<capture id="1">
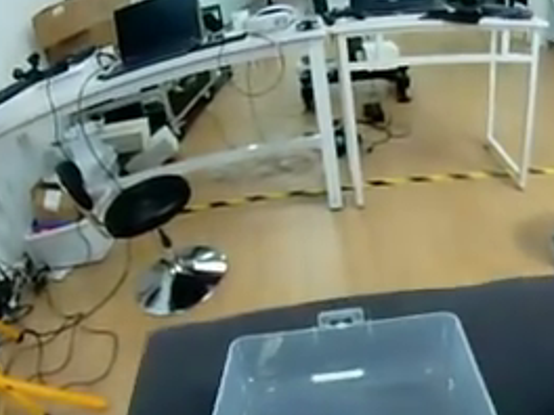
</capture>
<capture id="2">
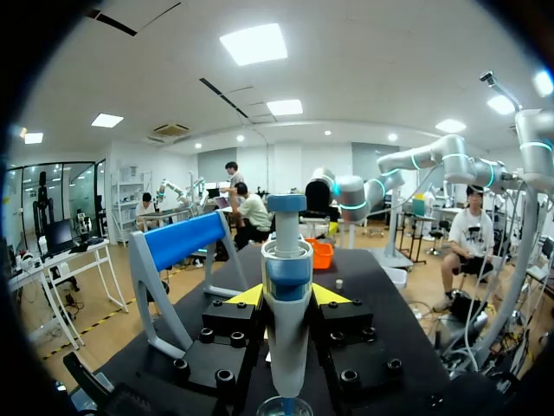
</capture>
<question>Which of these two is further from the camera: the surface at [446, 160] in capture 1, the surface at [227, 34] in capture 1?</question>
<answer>the surface at [446, 160] in capture 1</answer>
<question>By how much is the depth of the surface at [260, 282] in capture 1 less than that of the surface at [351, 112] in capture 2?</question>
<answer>5.1 feet</answer>
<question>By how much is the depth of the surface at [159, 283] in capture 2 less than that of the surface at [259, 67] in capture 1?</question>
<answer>12.9 feet</answer>
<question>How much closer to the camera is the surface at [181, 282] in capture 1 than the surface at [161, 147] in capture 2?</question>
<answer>8.6 feet</answer>
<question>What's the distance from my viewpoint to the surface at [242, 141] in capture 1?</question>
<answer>8.9 feet</answer>
